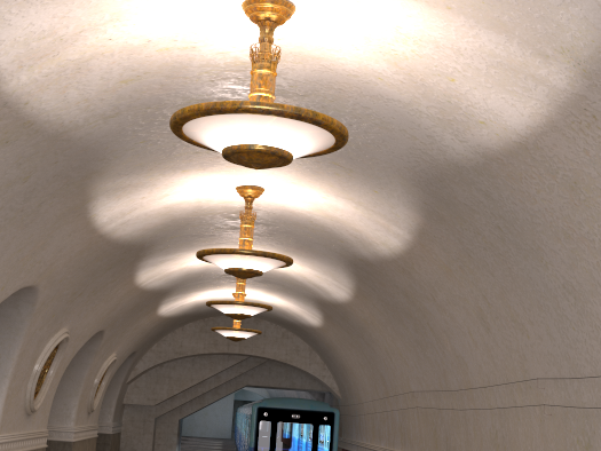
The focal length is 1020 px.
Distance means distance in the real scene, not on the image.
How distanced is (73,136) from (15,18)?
7.37 ft

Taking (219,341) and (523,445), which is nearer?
(523,445)

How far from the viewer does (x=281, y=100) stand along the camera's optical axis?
24.9 feet

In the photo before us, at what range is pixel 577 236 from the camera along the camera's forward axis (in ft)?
22.5

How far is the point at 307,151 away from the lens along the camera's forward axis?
18.8ft

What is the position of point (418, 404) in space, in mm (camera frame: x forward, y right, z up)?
(14933, 1744, -2651)

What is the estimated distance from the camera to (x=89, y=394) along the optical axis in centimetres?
1882

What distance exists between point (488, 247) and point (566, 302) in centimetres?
105

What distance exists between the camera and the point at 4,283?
957 centimetres

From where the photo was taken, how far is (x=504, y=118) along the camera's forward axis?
20.8 feet

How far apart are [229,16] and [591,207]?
2.53m

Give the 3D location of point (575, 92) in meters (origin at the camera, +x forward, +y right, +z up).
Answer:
(5.48, 1.47, 0.71)

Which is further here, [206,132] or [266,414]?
[266,414]

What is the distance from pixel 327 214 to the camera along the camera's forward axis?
11112mm

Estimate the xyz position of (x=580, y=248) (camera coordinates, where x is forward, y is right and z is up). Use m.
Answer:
(6.94, 1.91, -0.16)

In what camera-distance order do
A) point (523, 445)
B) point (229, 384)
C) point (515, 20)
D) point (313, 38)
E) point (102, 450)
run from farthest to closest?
point (229, 384)
point (102, 450)
point (523, 445)
point (313, 38)
point (515, 20)

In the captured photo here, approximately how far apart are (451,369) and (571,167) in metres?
6.36

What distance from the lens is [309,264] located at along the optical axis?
48.2ft

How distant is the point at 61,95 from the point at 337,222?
516 cm

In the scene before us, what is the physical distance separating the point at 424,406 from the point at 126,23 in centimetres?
982

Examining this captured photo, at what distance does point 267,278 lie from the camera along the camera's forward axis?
17405 millimetres

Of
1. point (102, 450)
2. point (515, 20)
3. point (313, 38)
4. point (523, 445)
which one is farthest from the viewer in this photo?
point (102, 450)
